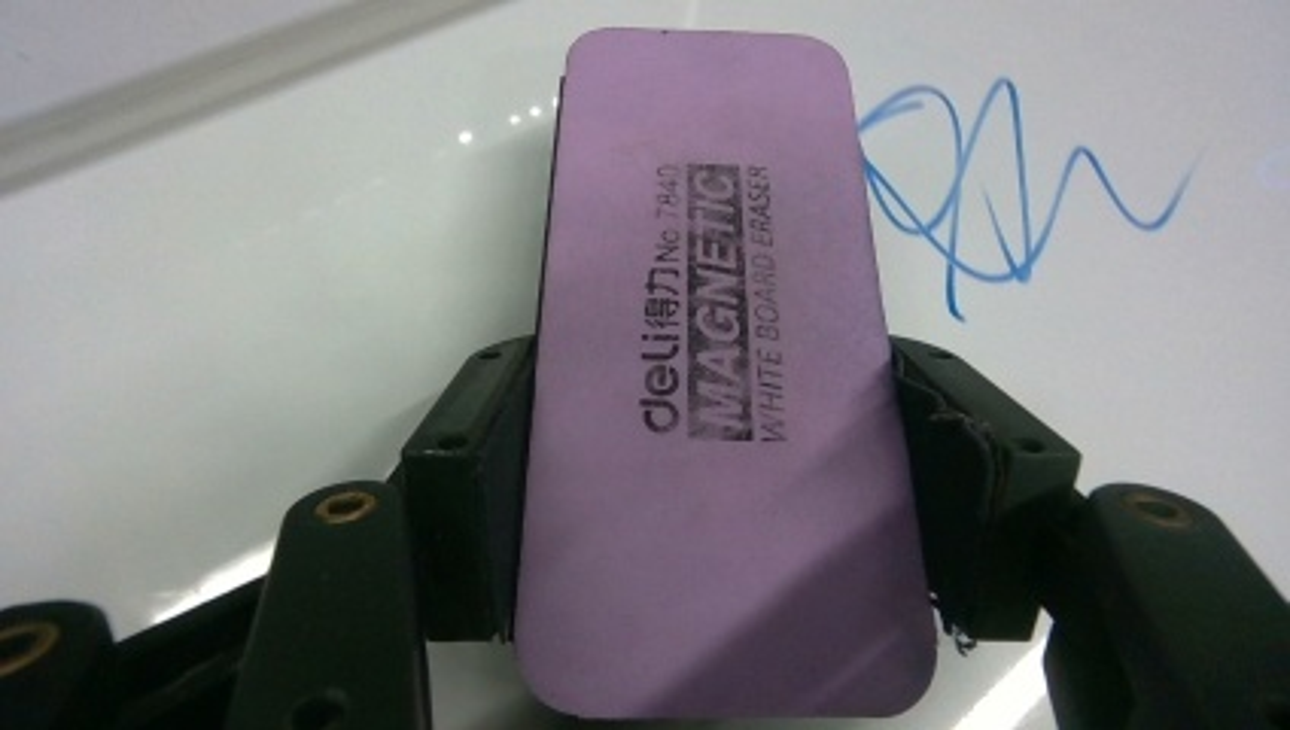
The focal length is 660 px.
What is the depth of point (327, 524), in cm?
6.4
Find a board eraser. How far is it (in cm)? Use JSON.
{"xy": [722, 585], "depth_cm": 7.4}
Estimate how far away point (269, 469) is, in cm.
10.9
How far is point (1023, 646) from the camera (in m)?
0.104
